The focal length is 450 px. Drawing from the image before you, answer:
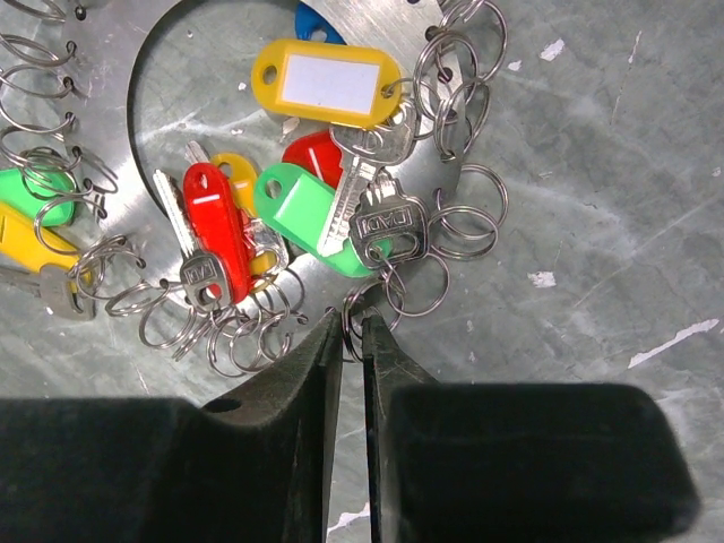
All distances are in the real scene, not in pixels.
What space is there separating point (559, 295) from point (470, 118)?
66 mm

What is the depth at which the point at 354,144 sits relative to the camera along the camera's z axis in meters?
0.136

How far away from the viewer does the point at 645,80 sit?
127mm

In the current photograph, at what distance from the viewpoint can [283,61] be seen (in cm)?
13.2

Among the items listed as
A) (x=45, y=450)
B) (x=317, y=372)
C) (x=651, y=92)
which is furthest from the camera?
(x=651, y=92)

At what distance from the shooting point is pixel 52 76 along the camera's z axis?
15.3 centimetres

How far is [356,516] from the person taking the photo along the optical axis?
0.625ft

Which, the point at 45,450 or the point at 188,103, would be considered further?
the point at 188,103

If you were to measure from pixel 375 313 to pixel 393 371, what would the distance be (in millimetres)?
66

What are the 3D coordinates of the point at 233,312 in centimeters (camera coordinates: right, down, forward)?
(-5.1, 1.7, 16.6)

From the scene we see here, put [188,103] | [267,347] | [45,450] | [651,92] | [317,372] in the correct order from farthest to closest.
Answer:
[267,347] → [188,103] → [651,92] → [317,372] → [45,450]

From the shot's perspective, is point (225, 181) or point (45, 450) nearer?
point (45, 450)

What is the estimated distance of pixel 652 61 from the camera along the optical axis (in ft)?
0.411

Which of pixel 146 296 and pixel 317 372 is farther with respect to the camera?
pixel 146 296

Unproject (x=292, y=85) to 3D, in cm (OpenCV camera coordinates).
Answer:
(-2.3, -5.5, 13.3)

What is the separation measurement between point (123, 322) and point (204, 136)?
3.34 inches

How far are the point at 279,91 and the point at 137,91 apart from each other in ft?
0.180

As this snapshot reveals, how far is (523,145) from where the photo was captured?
137 mm

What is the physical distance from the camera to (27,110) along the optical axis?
159 millimetres

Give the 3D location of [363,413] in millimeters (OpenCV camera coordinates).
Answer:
(-3, 57, 175)

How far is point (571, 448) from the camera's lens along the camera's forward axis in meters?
0.035

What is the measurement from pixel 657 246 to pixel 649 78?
51mm

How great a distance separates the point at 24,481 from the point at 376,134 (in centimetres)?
12.0
